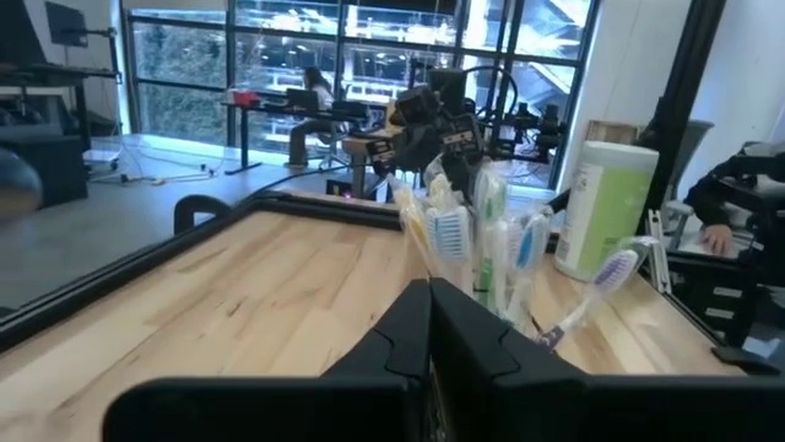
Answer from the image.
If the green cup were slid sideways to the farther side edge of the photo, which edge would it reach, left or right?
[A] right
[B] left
[B] left
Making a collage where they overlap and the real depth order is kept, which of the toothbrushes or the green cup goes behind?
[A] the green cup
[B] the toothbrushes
[A] the green cup
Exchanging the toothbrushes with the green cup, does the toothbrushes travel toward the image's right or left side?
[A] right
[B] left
[A] right
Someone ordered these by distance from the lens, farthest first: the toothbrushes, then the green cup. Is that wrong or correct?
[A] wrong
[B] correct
[A] wrong
